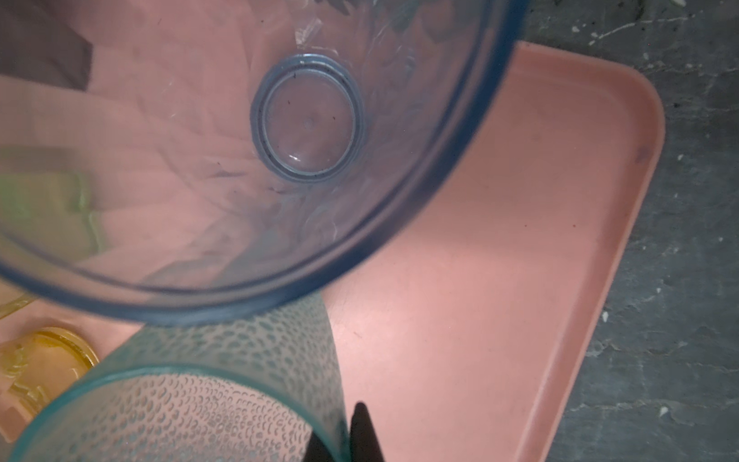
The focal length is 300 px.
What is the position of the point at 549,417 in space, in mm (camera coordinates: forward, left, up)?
(197, -112, -110)

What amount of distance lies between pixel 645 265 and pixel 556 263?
55 millimetres

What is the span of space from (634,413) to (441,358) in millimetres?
136

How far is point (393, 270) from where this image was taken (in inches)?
7.20

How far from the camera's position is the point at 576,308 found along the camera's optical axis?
19.2 cm

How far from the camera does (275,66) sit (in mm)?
161

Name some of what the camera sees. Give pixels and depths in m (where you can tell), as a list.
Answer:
- salmon-pink tray (517, 233): 0.183 m
- teal dotted glass (193, 421)
- blue glass (311, 115)

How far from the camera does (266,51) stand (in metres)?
0.159

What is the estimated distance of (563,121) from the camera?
0.570 ft

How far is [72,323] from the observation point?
6.93 inches

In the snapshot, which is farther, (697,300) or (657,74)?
(697,300)

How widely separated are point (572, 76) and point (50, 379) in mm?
321

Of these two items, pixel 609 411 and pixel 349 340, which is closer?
pixel 349 340

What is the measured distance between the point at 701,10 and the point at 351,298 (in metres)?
0.228

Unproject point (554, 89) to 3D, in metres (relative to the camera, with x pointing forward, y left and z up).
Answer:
(0.169, -0.095, 0.069)

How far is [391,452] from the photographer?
0.672 ft

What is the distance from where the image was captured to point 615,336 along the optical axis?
20.3 cm
